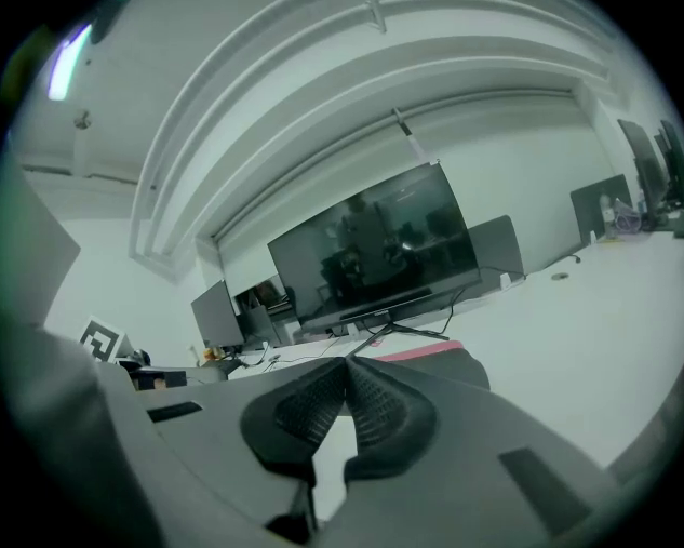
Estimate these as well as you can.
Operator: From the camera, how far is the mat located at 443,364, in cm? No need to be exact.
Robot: I'd estimate 30 cm.
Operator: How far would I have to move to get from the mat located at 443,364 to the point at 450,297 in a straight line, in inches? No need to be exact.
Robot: Approximately 12 in.
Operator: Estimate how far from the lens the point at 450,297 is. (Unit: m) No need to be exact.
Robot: 0.52 m.
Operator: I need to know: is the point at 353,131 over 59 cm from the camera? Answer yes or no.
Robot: Yes.
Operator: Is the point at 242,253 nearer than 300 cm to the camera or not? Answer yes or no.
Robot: Yes.
